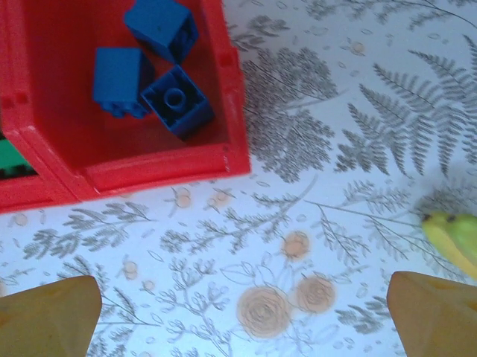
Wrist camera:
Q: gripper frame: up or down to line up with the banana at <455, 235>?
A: Down.
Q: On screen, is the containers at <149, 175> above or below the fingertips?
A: Above.
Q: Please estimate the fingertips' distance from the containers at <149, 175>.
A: 12.2 cm.
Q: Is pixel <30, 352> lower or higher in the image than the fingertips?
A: Lower.
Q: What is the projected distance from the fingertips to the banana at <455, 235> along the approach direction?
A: 7.2 cm.
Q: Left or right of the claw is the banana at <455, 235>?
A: Right.
